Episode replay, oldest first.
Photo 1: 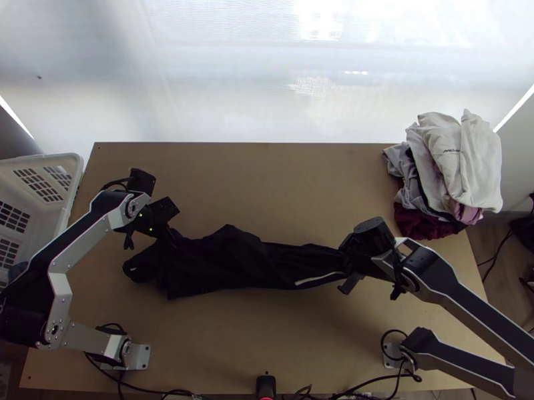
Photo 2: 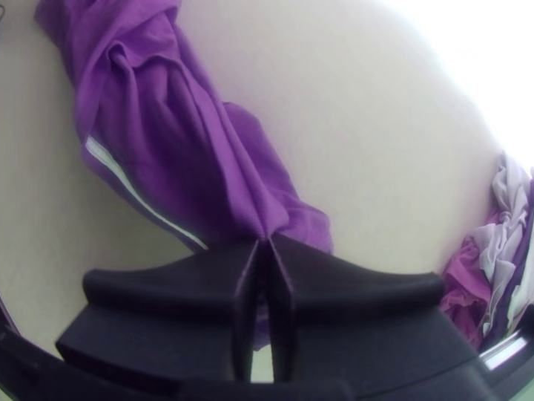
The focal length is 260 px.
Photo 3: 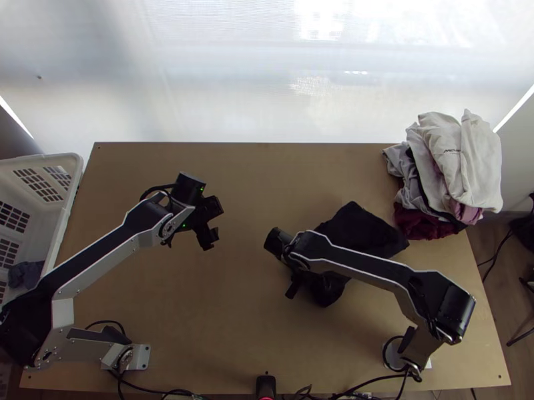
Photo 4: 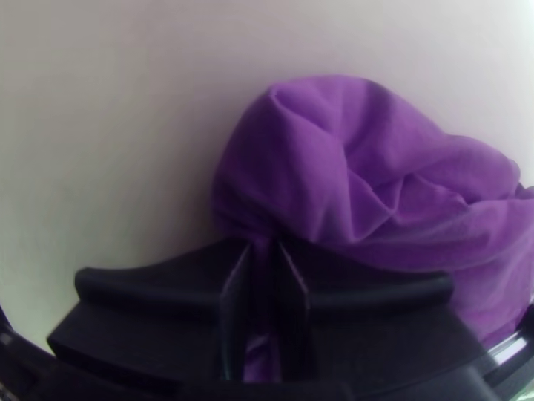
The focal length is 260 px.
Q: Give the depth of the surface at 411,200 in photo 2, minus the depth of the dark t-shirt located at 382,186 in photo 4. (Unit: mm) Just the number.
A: 167
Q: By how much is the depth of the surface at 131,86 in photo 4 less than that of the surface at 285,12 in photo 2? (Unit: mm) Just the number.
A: 197
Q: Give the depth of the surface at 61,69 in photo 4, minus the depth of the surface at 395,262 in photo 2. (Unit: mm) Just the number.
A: -181
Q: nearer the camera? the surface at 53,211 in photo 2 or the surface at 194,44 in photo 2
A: surface at 53,211 in photo 2
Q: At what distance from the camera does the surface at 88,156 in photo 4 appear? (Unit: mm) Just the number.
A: 82
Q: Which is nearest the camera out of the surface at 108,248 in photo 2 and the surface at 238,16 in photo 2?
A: surface at 108,248 in photo 2
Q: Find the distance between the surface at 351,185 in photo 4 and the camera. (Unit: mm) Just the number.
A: 92
